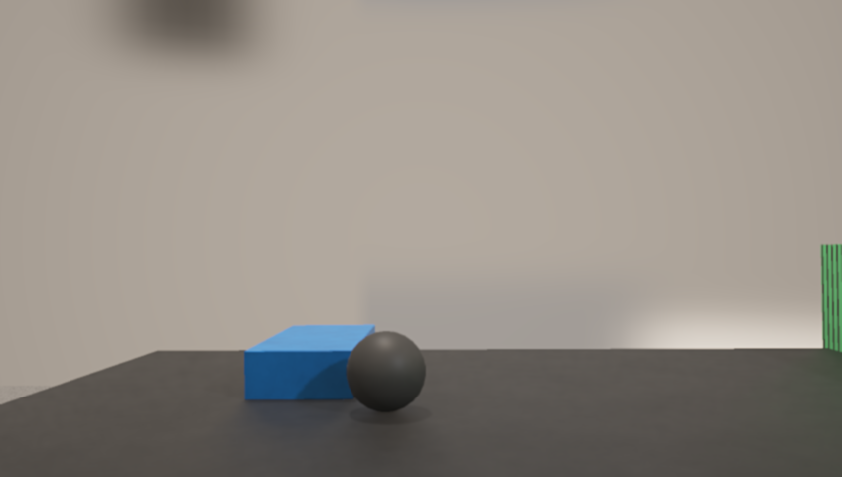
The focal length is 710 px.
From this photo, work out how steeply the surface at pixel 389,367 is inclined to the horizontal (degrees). 75
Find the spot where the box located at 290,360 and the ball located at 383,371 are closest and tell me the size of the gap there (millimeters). 23
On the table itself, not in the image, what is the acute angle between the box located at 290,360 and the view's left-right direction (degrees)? 88
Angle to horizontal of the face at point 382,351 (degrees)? 52
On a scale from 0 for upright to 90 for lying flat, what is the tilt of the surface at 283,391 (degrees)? 0
